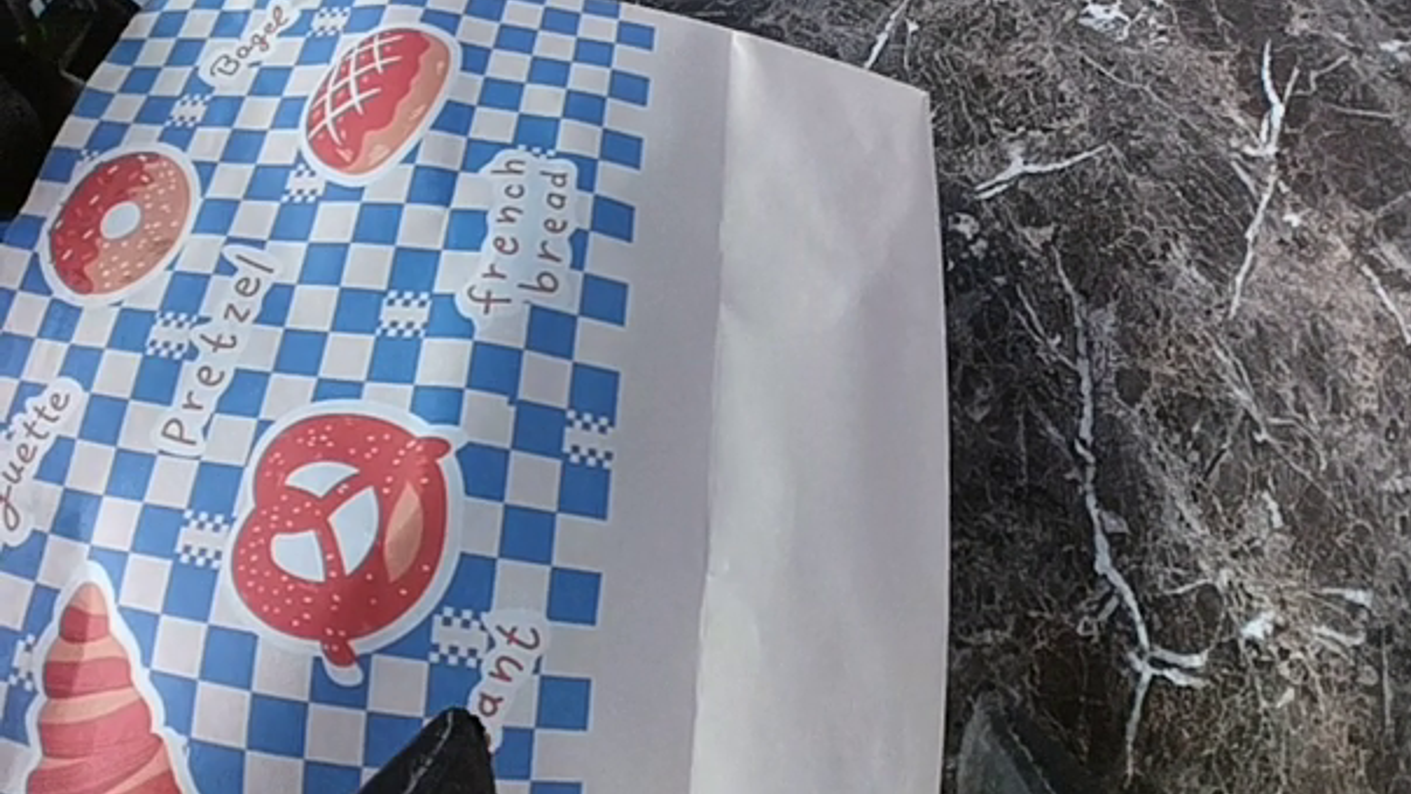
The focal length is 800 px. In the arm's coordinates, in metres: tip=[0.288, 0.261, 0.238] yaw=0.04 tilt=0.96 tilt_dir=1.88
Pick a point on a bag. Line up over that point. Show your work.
Bag: pixel (475, 351)
Going straight down, the gripper lands at: (935, 722)
Gap right in the picture ≈ -0.071 m
Gap up in the picture ≈ 0.082 m
Picture right, in the arm's axes = (cos(yaw), sin(yaw)) = (cos(0.04), sin(0.04)) = (0.999, 0.040)
Picture up, in the arm's axes = (-sin(yaw), cos(yaw)) = (-0.040, 0.999)
Move = gap right × picture right + gap up × picture up = -0.071 × (0.999, 0.040) + 0.082 × (-0.040, 0.999) = (-0.074, 0.079) m
Goal = tip + move = (0.288, 0.261) + (-0.074, 0.079) = (0.214, 0.340) m
Length of the move = √((-0.074)² + 0.079²) = 0.108 m
Already lined up (within 0.02 m)? 0.108 ≥ 0.02, so no
